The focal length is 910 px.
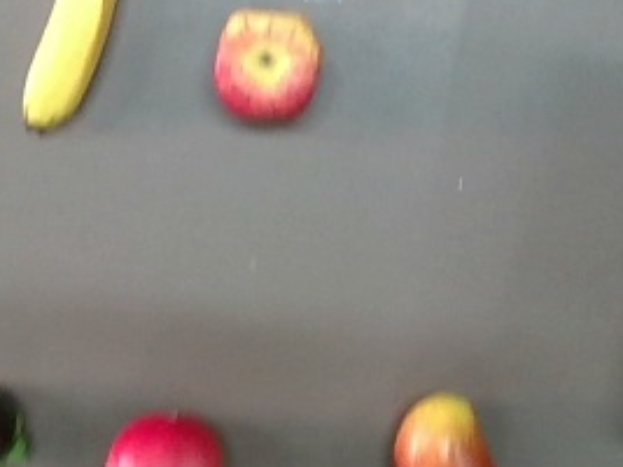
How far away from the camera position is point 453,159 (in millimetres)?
592

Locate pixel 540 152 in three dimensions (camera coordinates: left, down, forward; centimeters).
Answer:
(-14.7, -5.2, 59.4)

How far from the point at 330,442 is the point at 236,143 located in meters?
0.211

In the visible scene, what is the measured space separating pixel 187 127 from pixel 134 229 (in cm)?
7.6

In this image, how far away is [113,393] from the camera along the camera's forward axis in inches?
23.88

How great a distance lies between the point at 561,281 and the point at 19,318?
0.361m

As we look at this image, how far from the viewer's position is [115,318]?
60.0cm

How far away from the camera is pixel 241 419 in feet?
2.005

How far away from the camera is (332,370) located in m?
0.608

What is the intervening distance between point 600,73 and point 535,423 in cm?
23.5

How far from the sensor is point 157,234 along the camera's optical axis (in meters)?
0.594

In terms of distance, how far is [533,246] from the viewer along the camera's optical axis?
1.973 feet

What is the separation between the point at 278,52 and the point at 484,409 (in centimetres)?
27.6

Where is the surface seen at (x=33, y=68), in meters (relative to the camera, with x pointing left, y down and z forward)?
(0.174, -0.103, 0.557)

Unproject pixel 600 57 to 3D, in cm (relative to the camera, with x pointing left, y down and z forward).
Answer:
(-18.4, -11.2, 58.6)

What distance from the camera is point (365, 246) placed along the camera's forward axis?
1.962 feet

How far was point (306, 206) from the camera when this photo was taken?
1.949ft

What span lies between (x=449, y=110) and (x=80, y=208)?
0.815ft
